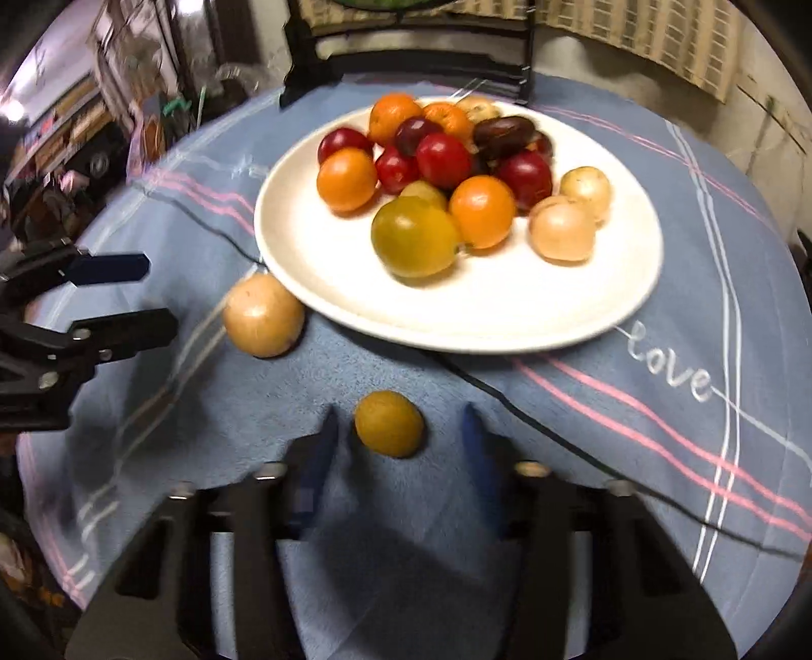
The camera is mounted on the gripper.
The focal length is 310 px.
Width-wise, the small yellow-orange fruit located at column 388, row 423 comes in at 1.1 inches.
Between the small yellow-orange fruit located at column 388, row 423 and the tan round fruit located at column 263, row 315, the one more in the foreground is the small yellow-orange fruit.
